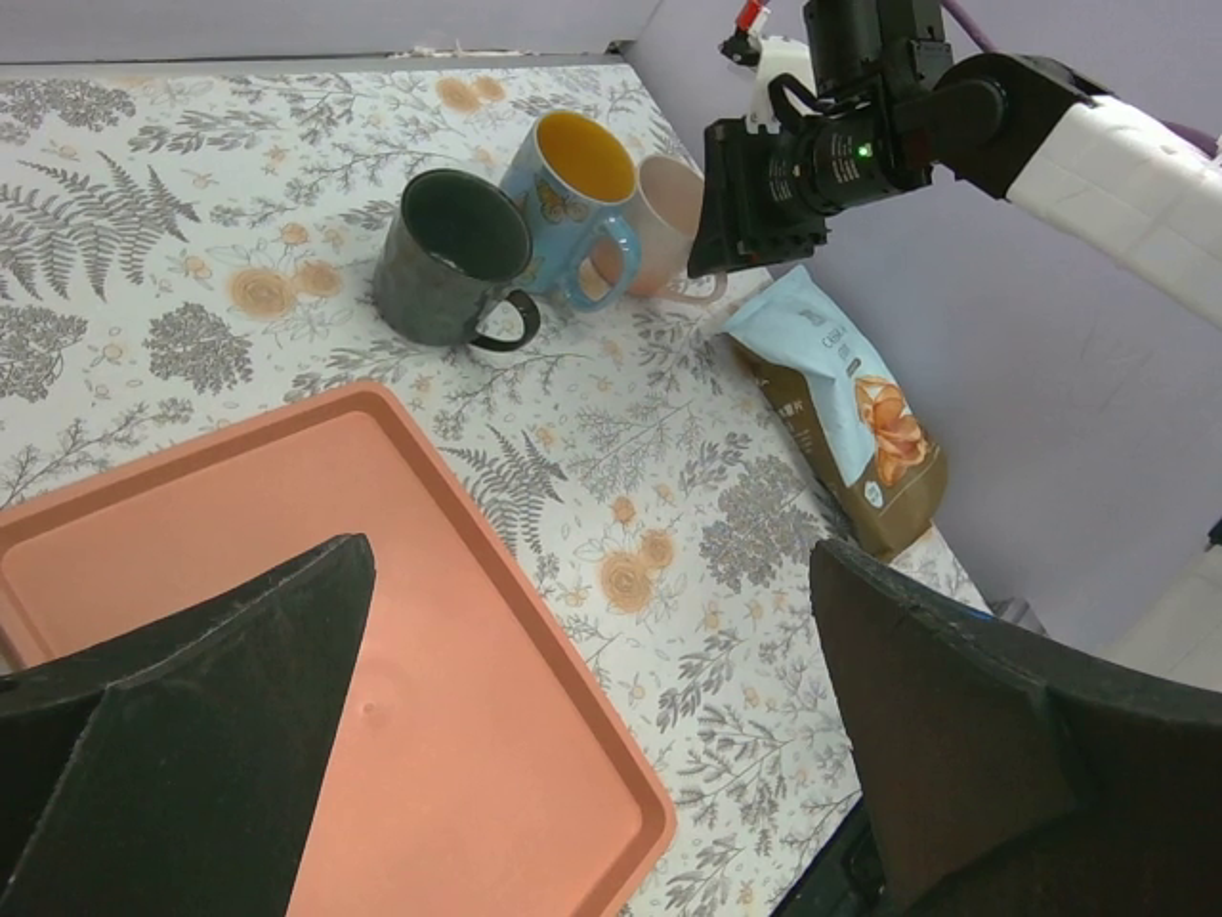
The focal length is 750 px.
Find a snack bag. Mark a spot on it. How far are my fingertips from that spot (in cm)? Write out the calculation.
Where the fingertips would meet: at (589, 556), depth ≈ 14.9 cm
Snack bag: at (821, 373), depth ≈ 65.3 cm
Ahead = object depth - fingertip depth = 65.3 - 14.9 = 50.4 cm
Right of the fingertips ≈ 19.9 cm
Down from the fingertips ≈ -9.8 cm
Distance = sqrt(ahead^2 + right^2 + down^2) = sqrt(50.4^2 + 19.9^2 + (-9.8)^2) = 55.1 cm
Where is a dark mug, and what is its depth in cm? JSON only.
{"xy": [434, 262], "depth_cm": 45.7}
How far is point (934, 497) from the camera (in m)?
0.719
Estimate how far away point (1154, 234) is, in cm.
35.3
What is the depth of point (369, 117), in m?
0.596
